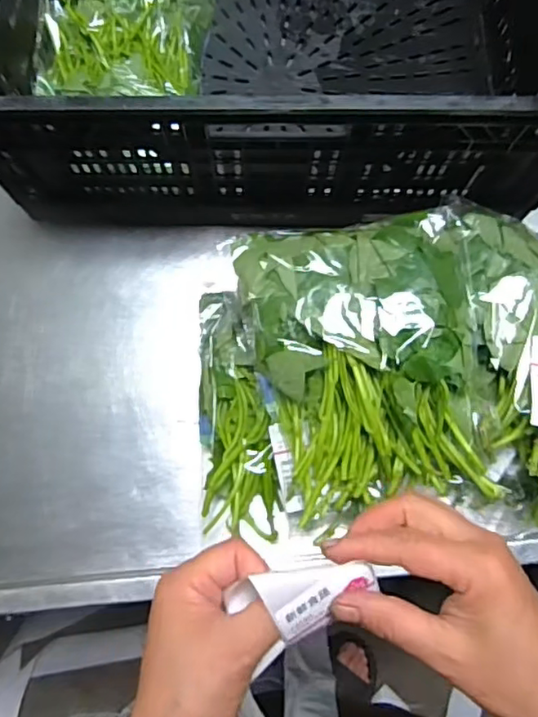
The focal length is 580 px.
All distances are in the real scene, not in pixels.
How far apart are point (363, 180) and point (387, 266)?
12.8 cm

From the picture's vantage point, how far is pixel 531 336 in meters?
0.53

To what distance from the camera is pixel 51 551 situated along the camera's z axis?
0.61 meters

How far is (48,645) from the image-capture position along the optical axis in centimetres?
132.7

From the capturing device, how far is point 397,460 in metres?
0.55

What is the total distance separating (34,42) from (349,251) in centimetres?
44.6

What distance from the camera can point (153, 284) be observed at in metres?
0.68

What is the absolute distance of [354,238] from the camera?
552 mm

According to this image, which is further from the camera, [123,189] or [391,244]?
[123,189]

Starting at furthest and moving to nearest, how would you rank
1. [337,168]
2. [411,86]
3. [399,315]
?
1. [411,86]
2. [337,168]
3. [399,315]

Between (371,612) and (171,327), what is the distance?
0.40 meters

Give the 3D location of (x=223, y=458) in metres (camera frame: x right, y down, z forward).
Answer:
(-0.046, 0.094, 0.597)

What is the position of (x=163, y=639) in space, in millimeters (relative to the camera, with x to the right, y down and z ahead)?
(-59, 151, 347)

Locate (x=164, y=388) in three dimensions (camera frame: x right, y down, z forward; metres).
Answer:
(-0.117, 0.028, 0.654)

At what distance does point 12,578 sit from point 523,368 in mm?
536

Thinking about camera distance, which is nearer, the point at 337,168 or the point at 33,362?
the point at 337,168

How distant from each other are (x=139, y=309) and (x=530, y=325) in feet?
1.35

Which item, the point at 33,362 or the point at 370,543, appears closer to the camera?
the point at 370,543

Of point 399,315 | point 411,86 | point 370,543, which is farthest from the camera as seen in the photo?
point 411,86

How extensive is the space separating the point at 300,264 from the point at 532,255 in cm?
22.5

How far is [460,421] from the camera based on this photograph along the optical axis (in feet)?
1.73

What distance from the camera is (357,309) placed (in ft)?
1.71

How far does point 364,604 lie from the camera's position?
0.35 metres
